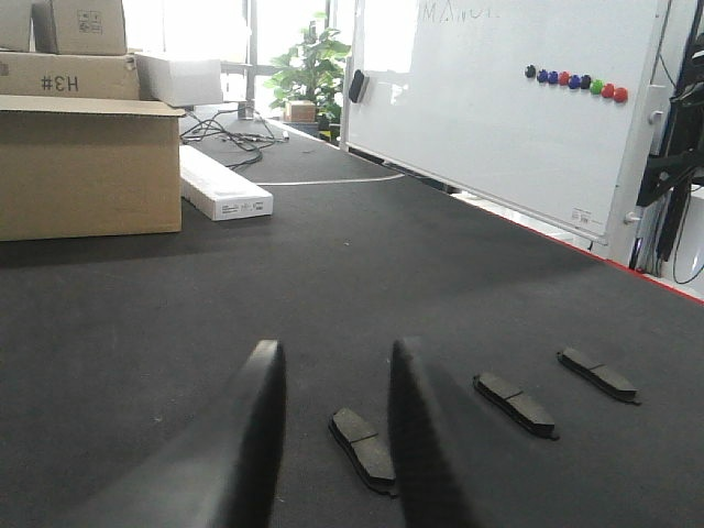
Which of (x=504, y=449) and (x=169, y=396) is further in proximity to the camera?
(x=169, y=396)

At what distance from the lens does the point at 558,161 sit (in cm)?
124.5

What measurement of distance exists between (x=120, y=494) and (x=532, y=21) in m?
1.41

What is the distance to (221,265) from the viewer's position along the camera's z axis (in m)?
0.93

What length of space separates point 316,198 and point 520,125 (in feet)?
1.76

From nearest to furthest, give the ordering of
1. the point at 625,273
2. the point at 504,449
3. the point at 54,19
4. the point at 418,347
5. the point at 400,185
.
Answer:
the point at 504,449
the point at 418,347
the point at 54,19
the point at 625,273
the point at 400,185

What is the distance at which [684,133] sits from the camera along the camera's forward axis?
1350mm

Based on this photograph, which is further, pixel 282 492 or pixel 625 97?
pixel 625 97

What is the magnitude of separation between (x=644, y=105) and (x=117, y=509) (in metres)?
1.21

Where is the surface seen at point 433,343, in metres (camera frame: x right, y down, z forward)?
(0.125, 0.134, 0.703)

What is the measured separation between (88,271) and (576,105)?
1.03 metres

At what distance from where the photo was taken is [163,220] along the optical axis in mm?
1044

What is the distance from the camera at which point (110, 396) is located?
57.9 centimetres

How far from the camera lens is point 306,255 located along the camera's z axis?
1003 millimetres

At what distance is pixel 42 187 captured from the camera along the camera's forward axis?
93.8 centimetres

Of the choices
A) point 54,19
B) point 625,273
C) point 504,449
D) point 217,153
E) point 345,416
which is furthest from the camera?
point 217,153

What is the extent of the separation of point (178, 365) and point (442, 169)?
114.9cm

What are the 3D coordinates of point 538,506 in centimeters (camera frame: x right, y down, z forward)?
(2.5, 3.3, 6.7)

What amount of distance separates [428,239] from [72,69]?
73.5 cm

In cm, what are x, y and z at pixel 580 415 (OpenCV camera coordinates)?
(27.3, 19.7, 61.4)

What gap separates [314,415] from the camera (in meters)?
0.57

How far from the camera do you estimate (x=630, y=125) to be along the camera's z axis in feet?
3.57

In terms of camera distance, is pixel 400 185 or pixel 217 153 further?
pixel 217 153
